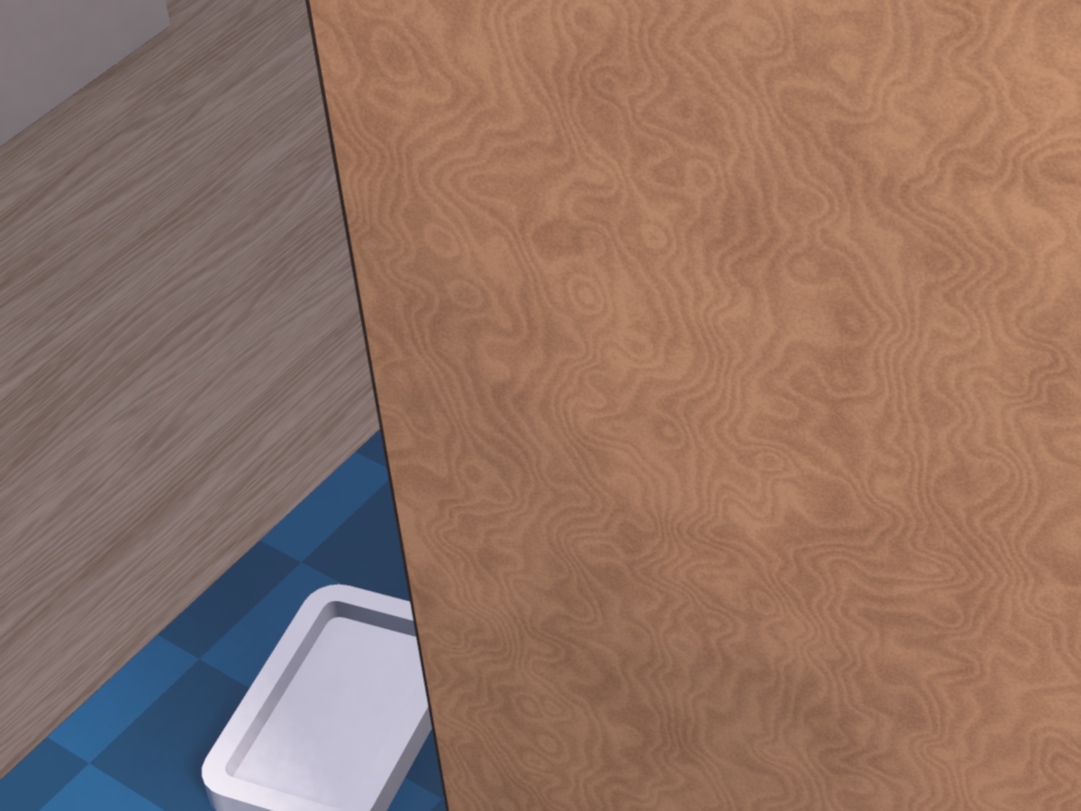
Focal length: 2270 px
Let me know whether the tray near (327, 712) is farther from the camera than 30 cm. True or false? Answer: True.
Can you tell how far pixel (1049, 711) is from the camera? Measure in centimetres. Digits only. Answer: 46.7
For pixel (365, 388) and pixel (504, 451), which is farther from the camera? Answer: pixel (365, 388)
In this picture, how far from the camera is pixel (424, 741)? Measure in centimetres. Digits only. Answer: 80.2
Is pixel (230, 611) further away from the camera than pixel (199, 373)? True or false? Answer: False.
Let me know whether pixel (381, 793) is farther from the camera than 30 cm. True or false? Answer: True.
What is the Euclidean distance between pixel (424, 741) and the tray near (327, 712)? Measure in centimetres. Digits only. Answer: 3.7
